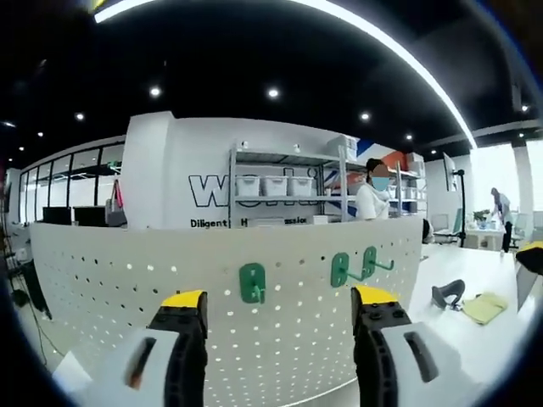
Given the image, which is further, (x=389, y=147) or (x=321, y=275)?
(x=389, y=147)

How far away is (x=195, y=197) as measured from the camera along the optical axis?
237.9 cm

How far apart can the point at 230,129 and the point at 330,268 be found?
278.7cm

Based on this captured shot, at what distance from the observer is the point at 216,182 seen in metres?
2.476

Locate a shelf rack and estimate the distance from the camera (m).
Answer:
(280, 195), 2.174 m

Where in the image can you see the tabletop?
[475, 339]

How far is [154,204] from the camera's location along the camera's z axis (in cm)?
196.9

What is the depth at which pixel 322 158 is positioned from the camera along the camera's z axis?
2364 mm

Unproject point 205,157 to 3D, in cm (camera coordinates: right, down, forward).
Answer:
(-103.0, -74.3, 242.4)

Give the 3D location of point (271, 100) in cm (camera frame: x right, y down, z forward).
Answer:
(-7.7, -174.4, 254.1)

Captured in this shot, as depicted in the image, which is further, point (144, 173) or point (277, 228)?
point (144, 173)

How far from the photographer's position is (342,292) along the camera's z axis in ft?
0.652

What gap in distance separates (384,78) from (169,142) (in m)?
3.313

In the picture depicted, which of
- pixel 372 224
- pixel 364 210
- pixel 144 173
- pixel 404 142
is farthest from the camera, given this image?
pixel 404 142

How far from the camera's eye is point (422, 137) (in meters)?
3.186

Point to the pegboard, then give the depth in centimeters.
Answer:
[254,314], 16.6 centimeters

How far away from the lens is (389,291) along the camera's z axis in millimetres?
231

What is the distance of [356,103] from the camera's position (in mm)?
2490

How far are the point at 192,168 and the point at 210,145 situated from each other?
442 millimetres

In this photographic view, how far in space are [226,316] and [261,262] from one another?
0.238 ft
